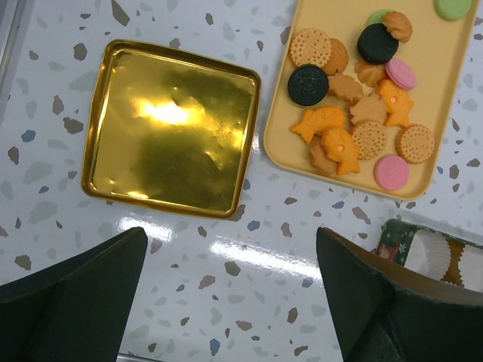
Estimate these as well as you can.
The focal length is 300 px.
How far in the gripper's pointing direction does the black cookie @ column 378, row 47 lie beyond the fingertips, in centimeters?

Around 25.8 cm.

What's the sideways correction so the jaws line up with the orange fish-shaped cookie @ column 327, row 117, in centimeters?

10.3 cm right.

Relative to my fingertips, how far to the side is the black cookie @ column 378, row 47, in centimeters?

16.2 cm right.

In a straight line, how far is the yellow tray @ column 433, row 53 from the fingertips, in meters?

Around 0.381 m.

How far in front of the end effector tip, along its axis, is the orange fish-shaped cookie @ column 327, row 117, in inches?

Around 7.9 in.

